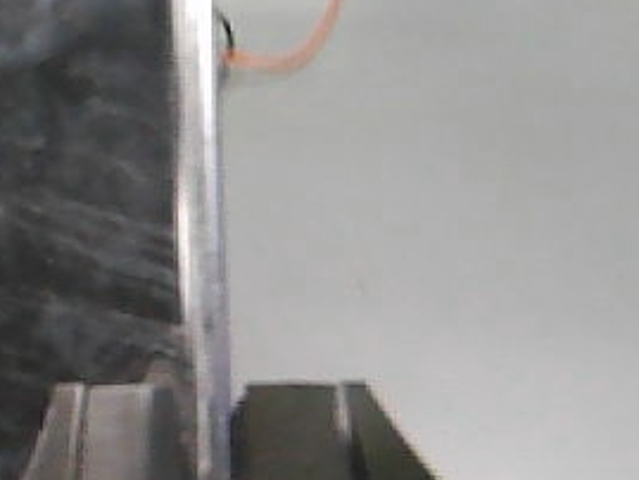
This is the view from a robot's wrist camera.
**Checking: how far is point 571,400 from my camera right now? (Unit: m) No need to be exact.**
1.3 m.

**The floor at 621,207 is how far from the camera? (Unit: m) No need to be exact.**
1.3 m.

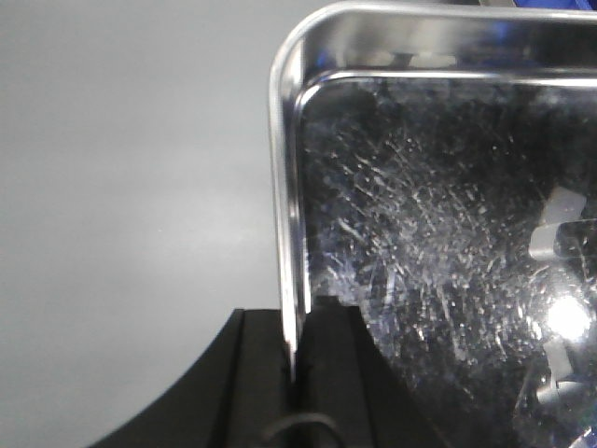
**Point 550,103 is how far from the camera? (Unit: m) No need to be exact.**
0.2 m.

